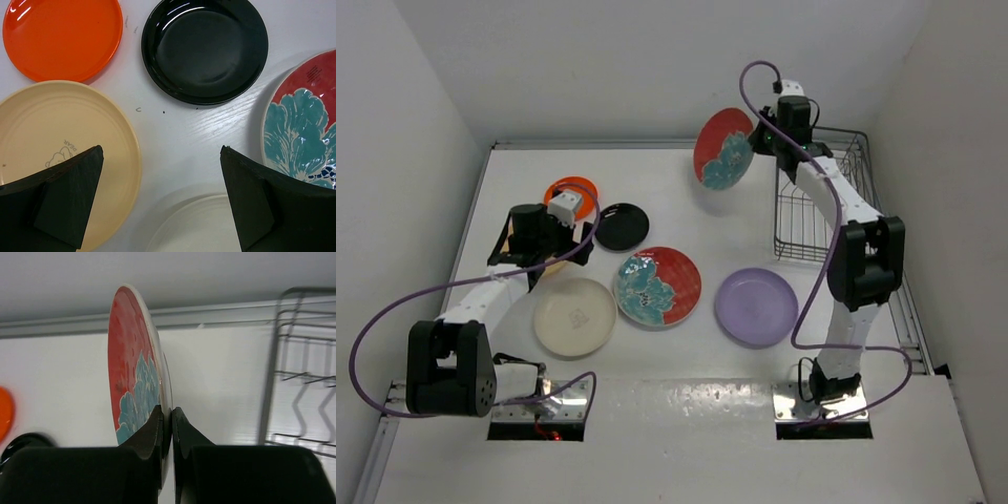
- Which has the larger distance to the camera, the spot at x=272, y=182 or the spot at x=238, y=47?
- the spot at x=238, y=47
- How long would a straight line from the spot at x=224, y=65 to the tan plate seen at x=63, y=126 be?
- 21.3 centimetres
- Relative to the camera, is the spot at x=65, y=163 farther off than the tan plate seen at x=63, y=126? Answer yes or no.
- no
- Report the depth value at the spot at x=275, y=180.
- 8.4 centimetres
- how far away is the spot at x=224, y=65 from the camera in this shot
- 25.1 centimetres
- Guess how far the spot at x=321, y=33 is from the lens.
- 25.7 centimetres
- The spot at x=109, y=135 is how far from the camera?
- 25.4 centimetres
